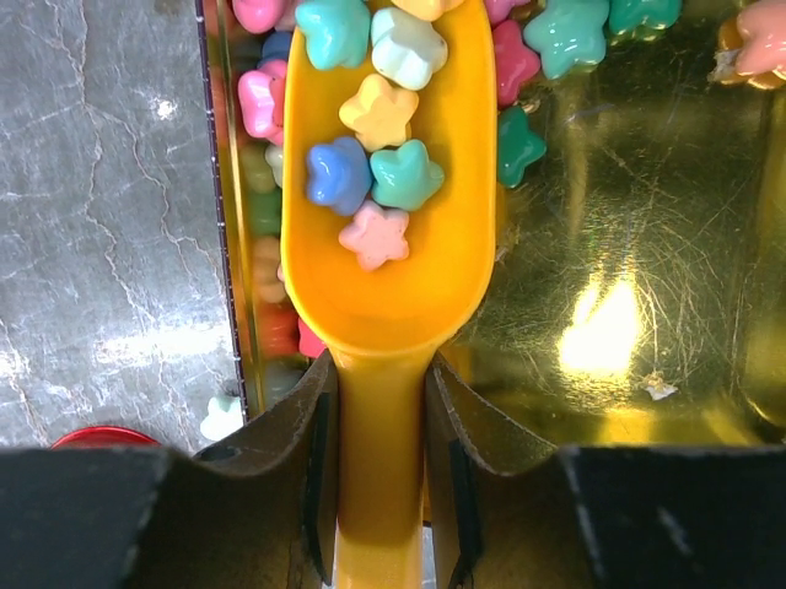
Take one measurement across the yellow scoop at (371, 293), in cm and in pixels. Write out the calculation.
True span ≈ 5.2 cm
Edge pixels: (289, 292), (482, 295)
Apparent span = √((482 - 289)² + (295 - 292)²) = 193 px
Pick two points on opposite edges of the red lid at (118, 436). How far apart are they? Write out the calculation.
True span ≈ 3.6 cm
Edge pixels: (62, 436), (149, 436)
Apparent span = 149 - 62 = 87 px
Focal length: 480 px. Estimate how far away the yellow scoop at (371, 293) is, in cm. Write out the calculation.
Distance from the camera = focal length × true span / apparent span = 480 × 5.2 / 193 = 12.9 cm
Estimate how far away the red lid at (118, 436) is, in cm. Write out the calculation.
Distance from the camera = focal length × true span / apparent span = 480 × 3.6 / 87 = 19.9 cm
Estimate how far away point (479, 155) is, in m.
0.137
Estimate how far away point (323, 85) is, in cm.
13.7
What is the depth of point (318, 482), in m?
0.098
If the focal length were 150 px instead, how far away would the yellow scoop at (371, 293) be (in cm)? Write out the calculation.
Distance from the camera = focal length × true span / apparent span = 150 × 5.2 / 193 = 4.0 cm
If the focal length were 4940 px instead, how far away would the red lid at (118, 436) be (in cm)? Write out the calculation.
Distance from the camera = focal length × true span / apparent span = 4940 × 3.6 / 87 = 204.4 cm
